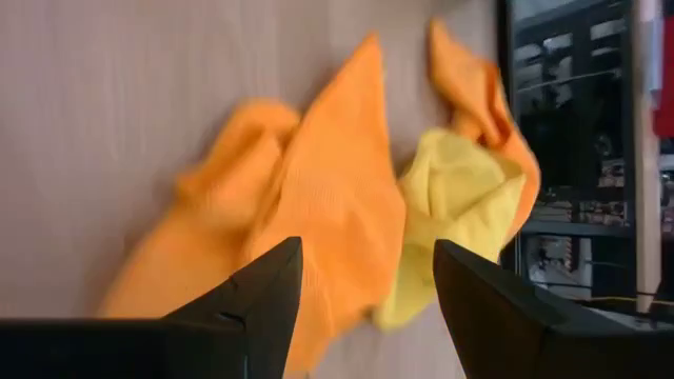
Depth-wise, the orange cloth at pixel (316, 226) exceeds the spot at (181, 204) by 36 mm.
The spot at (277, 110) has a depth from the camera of 206 mm.
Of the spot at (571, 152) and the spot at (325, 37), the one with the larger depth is the spot at (571, 152).
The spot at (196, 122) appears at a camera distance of 183 mm.
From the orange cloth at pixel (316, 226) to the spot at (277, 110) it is 74 mm.
